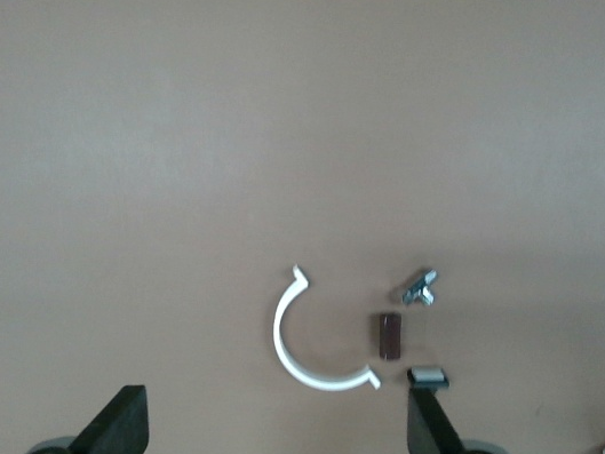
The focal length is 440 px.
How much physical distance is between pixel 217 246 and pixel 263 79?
0.228 m

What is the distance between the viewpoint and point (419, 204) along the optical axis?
601mm

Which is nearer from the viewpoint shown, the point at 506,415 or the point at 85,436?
the point at 85,436

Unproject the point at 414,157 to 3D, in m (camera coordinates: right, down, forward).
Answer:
(0.150, -0.093, 0.596)

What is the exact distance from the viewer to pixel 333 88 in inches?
23.10

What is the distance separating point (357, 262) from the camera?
0.606 meters

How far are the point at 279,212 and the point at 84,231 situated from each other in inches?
10.43

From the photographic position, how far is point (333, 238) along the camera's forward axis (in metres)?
0.603

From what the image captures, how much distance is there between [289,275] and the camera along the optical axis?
606 mm

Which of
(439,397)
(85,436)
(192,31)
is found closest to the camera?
(85,436)

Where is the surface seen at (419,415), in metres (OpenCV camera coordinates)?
(0.037, 0.059, 0.136)

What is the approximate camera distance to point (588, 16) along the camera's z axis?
22.99 inches

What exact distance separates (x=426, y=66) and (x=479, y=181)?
0.168 metres

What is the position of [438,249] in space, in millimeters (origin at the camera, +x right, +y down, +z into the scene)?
(187, 32, 607)

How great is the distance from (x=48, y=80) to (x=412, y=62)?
47.3cm

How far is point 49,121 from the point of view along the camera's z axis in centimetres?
58.4

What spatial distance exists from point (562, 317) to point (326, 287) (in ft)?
1.111

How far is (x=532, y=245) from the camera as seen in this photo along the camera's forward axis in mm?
608

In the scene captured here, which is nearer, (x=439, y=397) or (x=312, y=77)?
(x=312, y=77)

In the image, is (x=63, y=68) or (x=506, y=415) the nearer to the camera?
(x=63, y=68)

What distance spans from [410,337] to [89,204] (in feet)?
1.557

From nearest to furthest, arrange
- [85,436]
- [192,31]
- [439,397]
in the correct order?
[85,436], [192,31], [439,397]

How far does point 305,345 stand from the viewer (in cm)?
61.5
